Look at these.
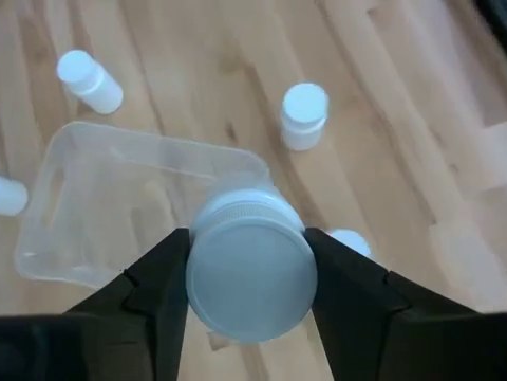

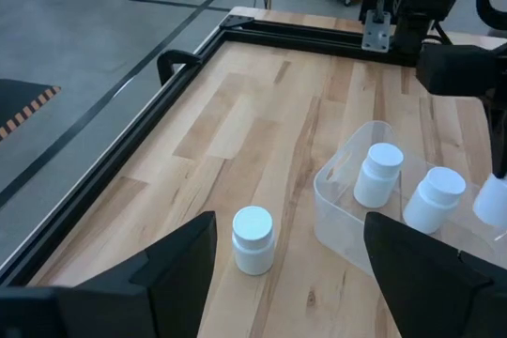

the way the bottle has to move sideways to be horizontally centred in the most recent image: left.
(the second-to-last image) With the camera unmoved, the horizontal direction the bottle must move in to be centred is right.
